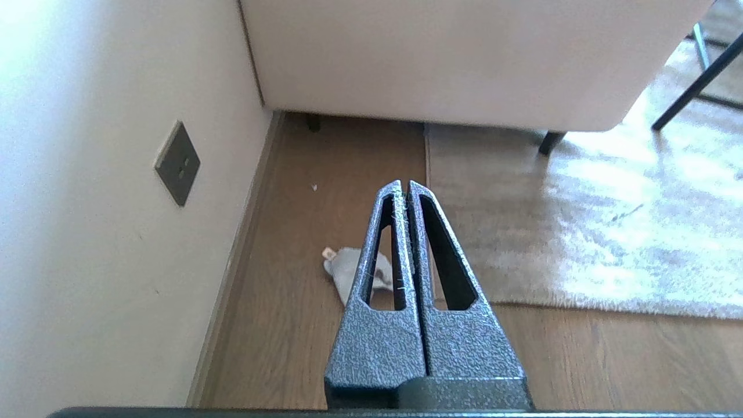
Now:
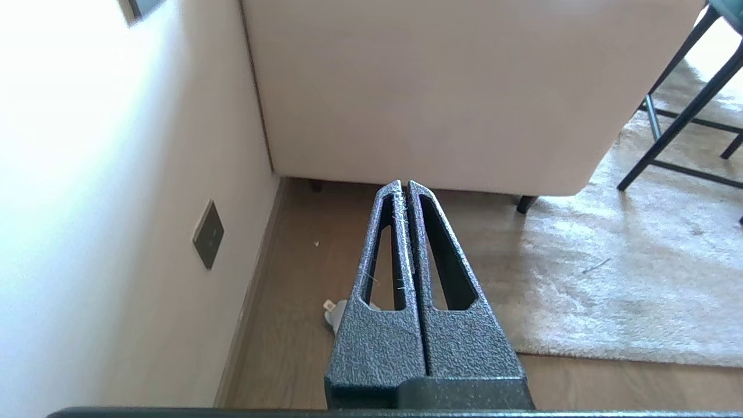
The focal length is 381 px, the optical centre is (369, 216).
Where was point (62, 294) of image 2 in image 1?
out of view
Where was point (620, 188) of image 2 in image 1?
[655, 128]
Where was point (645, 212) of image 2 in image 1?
[683, 154]
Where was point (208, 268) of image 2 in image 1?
[179, 204]
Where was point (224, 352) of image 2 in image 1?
[210, 303]
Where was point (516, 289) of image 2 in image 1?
[539, 237]
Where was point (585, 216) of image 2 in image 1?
[616, 158]
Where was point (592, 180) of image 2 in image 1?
[624, 121]
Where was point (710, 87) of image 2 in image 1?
out of view
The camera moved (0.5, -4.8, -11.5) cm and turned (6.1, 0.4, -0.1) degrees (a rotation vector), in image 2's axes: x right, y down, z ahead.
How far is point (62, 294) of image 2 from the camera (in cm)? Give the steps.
Match in image 1: out of view, so can't triangulate
Depth by eye ≈ 32.6 cm
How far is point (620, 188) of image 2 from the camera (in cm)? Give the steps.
Match in image 1: (655, 128)
Lens distortion: small
Without the rotation = (655, 128) rotated by (-6.1, -0.4, 0.1) degrees = (646, 171)
Shift in x = 646 - 620 = 26 px
Pixels from centre = 646 - 369 = 277 px
Depth = (focal length * move right - pixels from centre * move ahead) / shift = (381 * 0.5 - 277 * (-11.5)) / 26 = (190.5 - (-3185.5)) / 26 = 3376 / 26 = 129.8 cm
